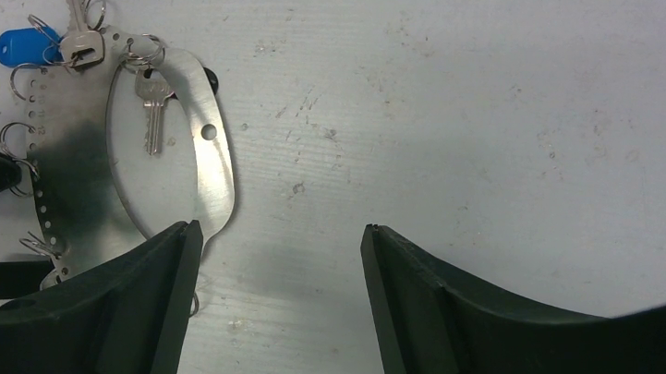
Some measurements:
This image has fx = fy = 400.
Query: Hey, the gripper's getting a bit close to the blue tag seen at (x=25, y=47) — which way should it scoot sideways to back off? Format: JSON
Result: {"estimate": "right"}
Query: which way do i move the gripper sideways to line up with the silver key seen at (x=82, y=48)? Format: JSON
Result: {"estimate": "left"}
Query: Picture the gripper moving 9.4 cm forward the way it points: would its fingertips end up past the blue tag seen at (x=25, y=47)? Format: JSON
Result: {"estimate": false}
